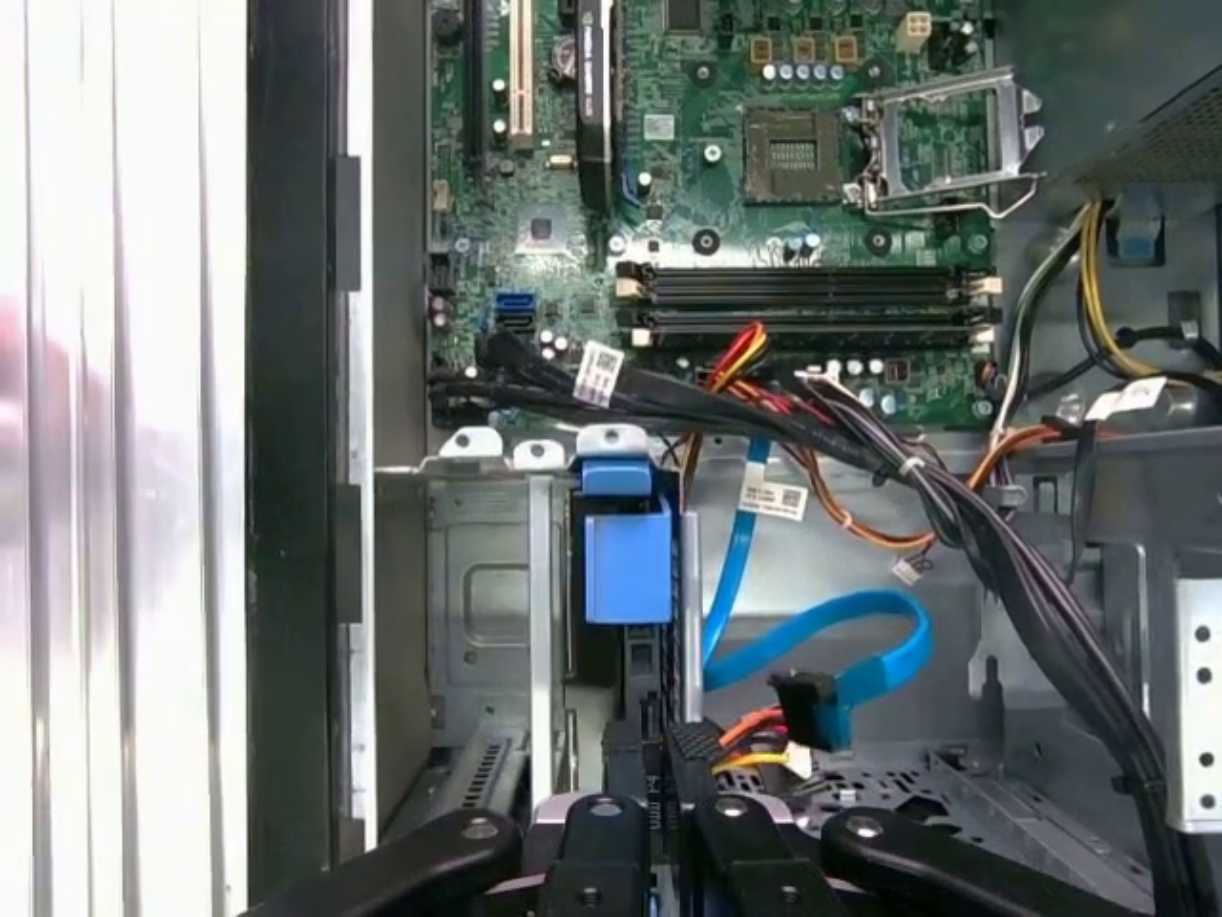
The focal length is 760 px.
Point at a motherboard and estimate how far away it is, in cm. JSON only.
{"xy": [652, 190], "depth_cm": 32.8}
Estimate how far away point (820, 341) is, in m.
0.316
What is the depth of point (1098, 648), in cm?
22.5
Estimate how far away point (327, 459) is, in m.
0.169
